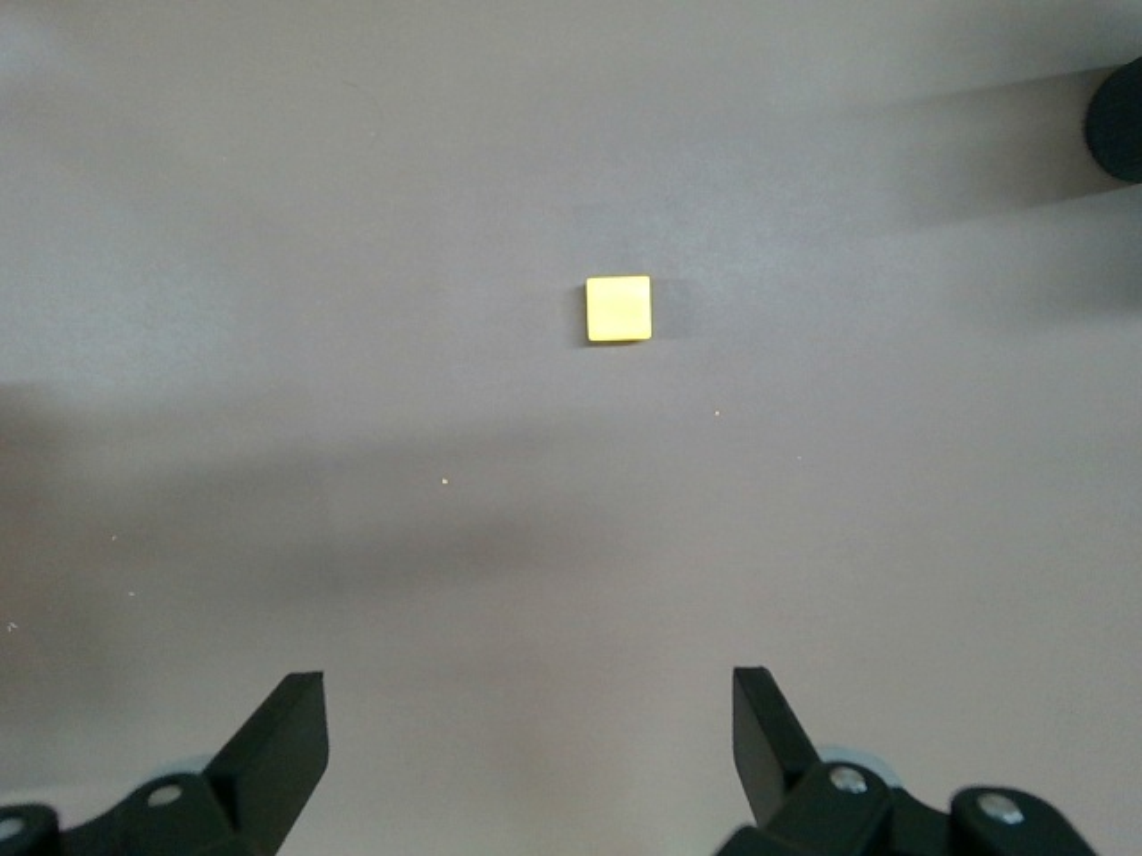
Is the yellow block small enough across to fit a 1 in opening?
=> Nope.
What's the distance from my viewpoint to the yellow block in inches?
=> 21.4 in.
